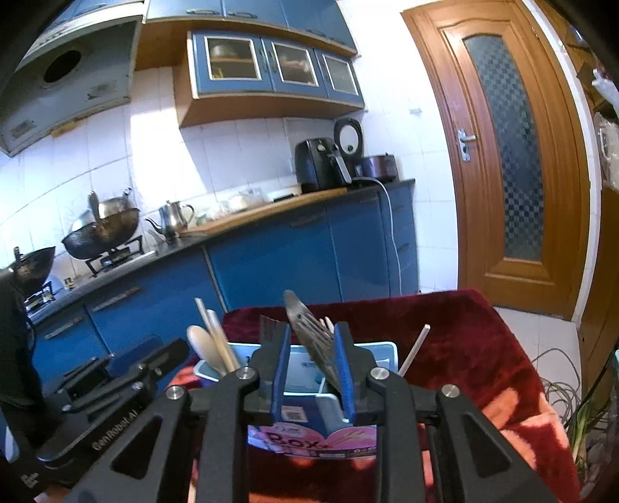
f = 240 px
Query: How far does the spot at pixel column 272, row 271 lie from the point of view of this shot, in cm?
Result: 75.1 cm.
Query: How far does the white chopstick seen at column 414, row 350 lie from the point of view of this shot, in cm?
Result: 16.2 cm.
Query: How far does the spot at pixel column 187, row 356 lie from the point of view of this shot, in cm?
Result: 15.6 cm.
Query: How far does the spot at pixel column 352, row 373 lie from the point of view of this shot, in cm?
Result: 8.3 cm.
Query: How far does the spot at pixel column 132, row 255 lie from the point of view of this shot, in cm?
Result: 64.6 cm.
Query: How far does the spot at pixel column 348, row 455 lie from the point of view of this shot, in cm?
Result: 18.5 cm.
